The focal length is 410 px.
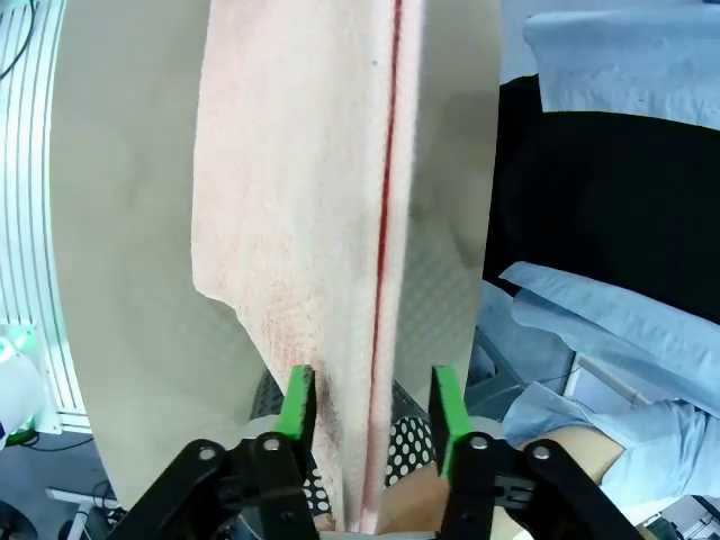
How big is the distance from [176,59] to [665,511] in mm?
1940

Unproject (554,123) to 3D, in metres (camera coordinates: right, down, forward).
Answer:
(0.234, -0.187, 0.436)

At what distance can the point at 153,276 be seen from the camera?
0.466 meters

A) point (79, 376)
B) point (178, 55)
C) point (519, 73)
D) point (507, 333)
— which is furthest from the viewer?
point (507, 333)

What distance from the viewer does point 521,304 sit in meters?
0.483

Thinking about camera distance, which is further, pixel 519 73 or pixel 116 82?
pixel 519 73

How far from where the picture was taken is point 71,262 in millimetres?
436

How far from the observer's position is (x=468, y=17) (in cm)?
45.9

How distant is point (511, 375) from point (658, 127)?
1118 millimetres

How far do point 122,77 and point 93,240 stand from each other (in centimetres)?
20.7

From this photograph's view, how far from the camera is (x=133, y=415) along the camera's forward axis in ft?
1.660

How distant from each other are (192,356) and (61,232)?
0.801 ft

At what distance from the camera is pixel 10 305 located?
0.549m

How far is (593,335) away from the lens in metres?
0.390

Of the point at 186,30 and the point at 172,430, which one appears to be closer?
the point at 186,30

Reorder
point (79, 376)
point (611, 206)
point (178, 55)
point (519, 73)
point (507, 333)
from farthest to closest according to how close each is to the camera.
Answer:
1. point (507, 333)
2. point (519, 73)
3. point (79, 376)
4. point (178, 55)
5. point (611, 206)

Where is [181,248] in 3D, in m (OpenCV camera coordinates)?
(-0.221, -0.035, 0.466)

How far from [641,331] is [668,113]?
219mm

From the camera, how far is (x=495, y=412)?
1.254m

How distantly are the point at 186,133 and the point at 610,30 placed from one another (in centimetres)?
49.3

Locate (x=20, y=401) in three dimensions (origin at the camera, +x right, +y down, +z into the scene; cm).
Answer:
(-61.6, 22.4, 52.3)

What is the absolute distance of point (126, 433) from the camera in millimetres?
510

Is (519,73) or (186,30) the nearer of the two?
(186,30)
